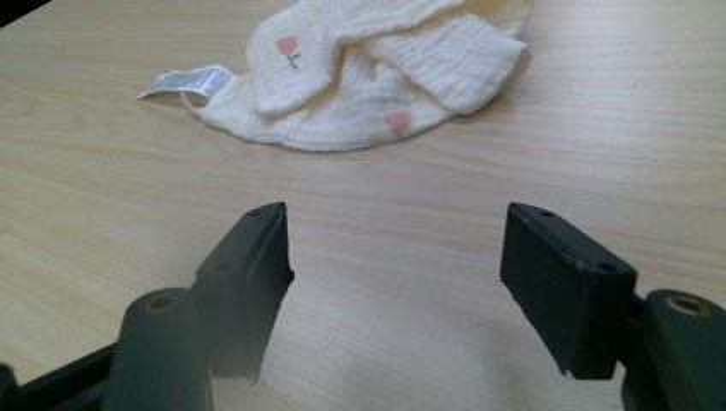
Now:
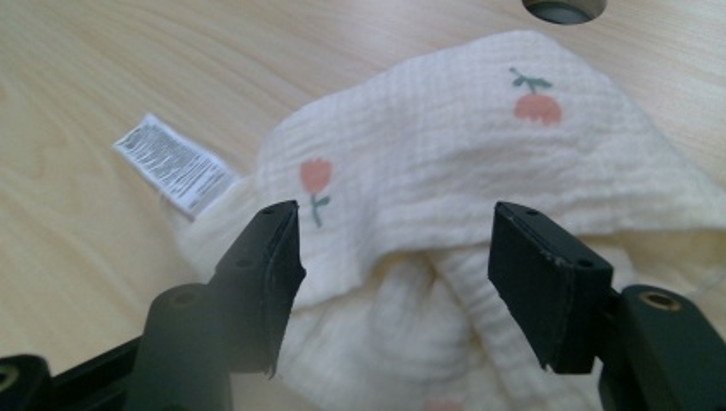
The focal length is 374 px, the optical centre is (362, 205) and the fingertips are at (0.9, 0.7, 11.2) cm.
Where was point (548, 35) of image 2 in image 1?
out of view
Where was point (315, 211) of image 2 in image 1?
[292, 62]
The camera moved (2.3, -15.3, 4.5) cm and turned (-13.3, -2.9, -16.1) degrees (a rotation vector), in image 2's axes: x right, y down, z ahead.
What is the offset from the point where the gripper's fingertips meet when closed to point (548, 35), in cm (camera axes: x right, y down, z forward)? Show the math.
In image 1: out of view, so can't triangulate
Depth by eye ≈ 21.7 cm
Right of the camera ≈ 10.9 cm
Down from the camera ≈ -10.0 cm
Offset = (right, down, depth) - fingertips = (10.9, -10.0, 21.7) - (0.9, 0.7, 11.2) = (10.0, -10.7, 10.5) cm
Between the fingers? no
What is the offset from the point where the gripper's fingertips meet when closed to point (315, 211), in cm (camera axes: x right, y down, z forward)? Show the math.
In image 1: (292, 62)
Lens distortion: small
Corrected for the turn = (292, 62) rotated by (13.3, 2.9, 16.1) degrees = (364, -61)
Shift in y = -61 - 211 = -272 px
Pixels from centre = -61 - 205 = -266 px
Depth = (focal length × move down - pixels from centre × move ahead) / shift = (374 × (-15.3) - (-266) × 4.5) / (-272) = (-5722.2 - (-1197)) / (-272) = -4525.2 / (-272) = 16.6 cm
Right of the camera = (x - centre x) × depth / focal length = (315 - 362) × 16.6 / 374 = -2.1 cm
Down from the camera = (y - centre y) × depth / focal length = (211 - 205) × 16.6 / 374 = 0.3 cm
Offset = (right, down, depth) - fingertips = (-2.1, 0.3, 16.6) - (0.9, 0.7, 11.2) = (-3.0, -0.4, 5.4) cm
Between the fingers? no
